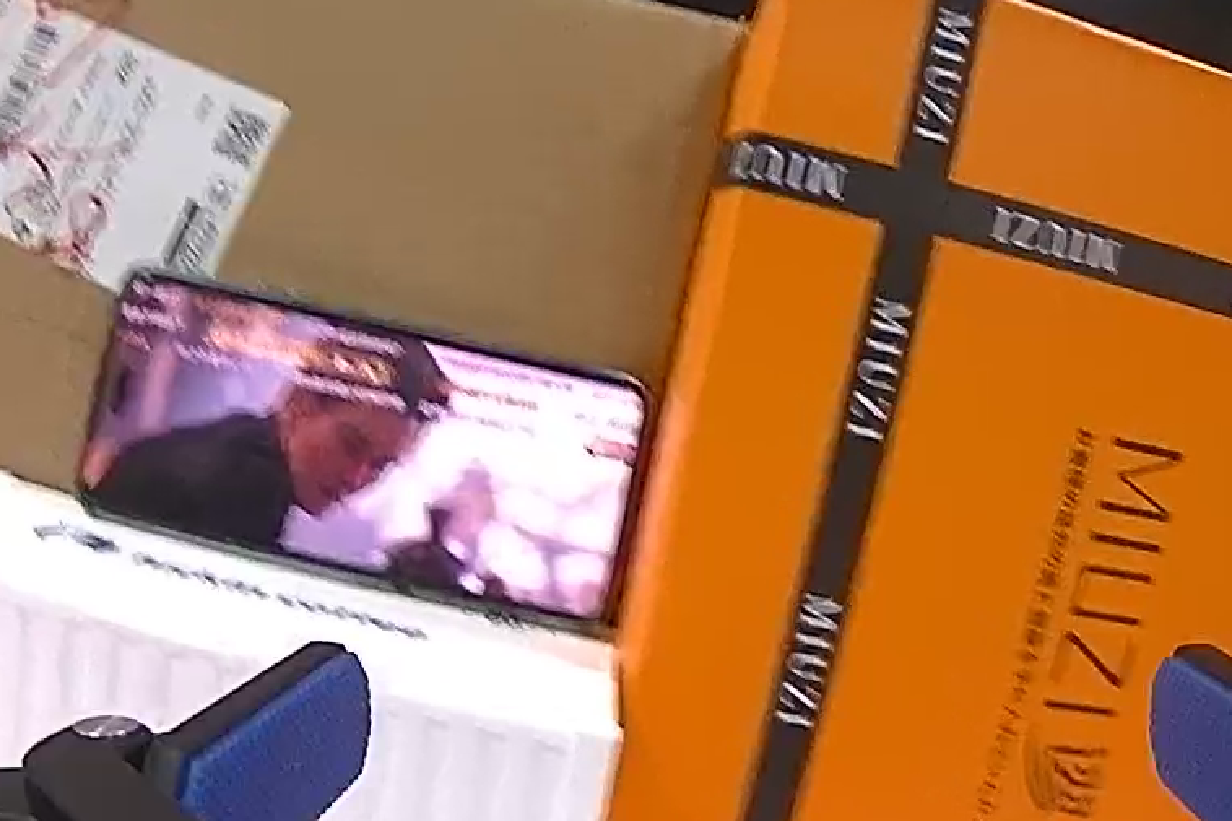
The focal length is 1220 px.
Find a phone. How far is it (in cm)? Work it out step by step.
Location: (251, 423)
Edges: (337, 569), (395, 326)
Apparent size = √((395 - 337)² + (569 - 326)²) = 250 px
Physical size ≈ 7.3 cm
Distance from the camera = focal length · physical size / apparent size = 1220 · 7.3 / 250 = 35.6 cm
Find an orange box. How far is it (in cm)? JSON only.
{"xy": [1028, 371], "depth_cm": 32.1}
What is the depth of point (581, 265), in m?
0.37
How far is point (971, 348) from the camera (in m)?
0.32
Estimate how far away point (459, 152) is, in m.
0.37
